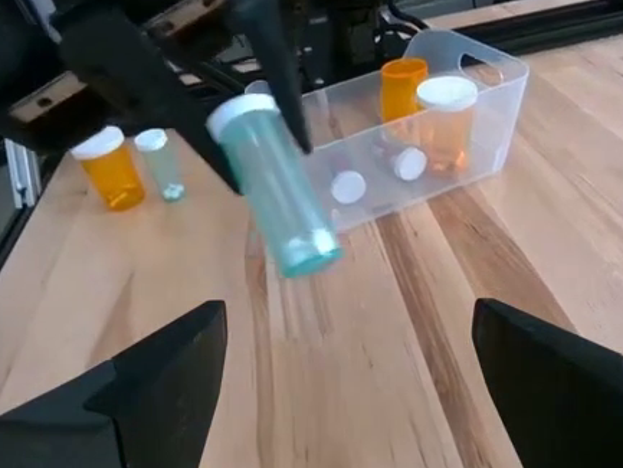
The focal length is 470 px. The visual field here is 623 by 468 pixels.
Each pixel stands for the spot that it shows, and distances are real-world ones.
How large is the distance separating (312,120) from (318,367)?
0.282 metres

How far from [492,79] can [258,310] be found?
0.267 metres

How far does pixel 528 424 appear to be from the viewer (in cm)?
8.3

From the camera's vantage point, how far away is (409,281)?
1.014 feet

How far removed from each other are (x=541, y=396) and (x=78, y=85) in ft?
0.584

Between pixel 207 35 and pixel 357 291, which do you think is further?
pixel 357 291

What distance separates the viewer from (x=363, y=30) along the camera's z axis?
508 millimetres

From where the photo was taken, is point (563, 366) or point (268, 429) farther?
point (268, 429)

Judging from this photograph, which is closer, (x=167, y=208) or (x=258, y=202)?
(x=258, y=202)

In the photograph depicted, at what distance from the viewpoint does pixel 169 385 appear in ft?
0.240

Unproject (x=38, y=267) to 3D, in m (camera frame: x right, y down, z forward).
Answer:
(-0.228, 0.028, 0.385)

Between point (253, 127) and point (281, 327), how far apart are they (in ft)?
0.528

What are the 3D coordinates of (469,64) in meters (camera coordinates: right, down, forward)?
(0.142, -0.153, 0.418)

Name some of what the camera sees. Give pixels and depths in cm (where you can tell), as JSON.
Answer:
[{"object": "pale green bottle", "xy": [271, 183], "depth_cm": 16.5}, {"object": "clear bin", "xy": [474, 101]}]

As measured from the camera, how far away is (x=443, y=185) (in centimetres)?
36.7

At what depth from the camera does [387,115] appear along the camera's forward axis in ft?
1.356

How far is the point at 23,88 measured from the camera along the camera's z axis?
16.8 centimetres

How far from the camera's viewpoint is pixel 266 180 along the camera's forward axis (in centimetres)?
16.6
